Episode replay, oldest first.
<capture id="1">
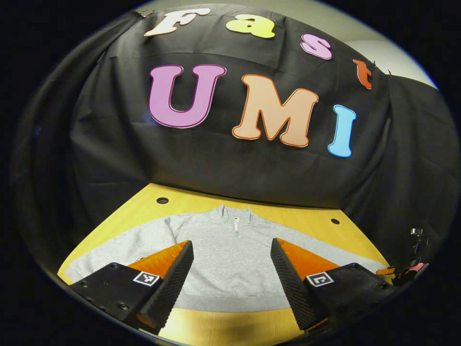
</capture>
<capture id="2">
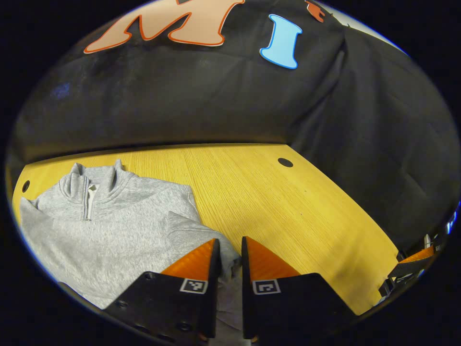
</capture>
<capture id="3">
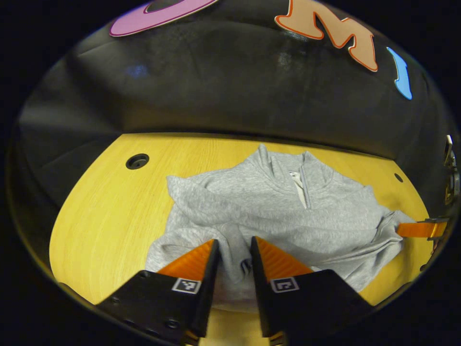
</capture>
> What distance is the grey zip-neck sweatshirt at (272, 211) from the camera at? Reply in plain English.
The depth is 19.1 centimetres.
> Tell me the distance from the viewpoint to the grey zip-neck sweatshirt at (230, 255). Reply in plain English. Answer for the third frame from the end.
Close to 38.8 centimetres.
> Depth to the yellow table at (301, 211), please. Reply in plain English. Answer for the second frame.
About 28.8 centimetres.
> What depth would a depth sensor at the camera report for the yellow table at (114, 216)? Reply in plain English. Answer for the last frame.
The yellow table at (114, 216) sits about 17.2 centimetres away.
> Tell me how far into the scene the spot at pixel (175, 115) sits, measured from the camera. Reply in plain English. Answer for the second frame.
Roughly 31.9 centimetres.
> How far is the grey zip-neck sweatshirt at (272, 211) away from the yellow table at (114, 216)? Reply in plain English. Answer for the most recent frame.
The distance is about 23.1 centimetres.
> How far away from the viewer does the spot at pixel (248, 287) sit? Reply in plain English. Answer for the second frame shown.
Looks like 5.9 centimetres.
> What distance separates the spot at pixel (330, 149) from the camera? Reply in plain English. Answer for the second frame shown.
Roughly 57.2 centimetres from the viewpoint.
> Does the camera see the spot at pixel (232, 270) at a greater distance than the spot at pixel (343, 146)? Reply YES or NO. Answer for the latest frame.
NO
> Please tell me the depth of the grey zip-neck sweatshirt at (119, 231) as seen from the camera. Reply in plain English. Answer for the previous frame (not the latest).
The camera is 16.6 centimetres from the grey zip-neck sweatshirt at (119, 231).
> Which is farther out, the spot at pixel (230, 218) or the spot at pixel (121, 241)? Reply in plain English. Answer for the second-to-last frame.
I think the spot at pixel (230, 218).
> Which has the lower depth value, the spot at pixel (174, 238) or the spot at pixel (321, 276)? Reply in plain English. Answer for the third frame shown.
The spot at pixel (321, 276) is closer to the camera.
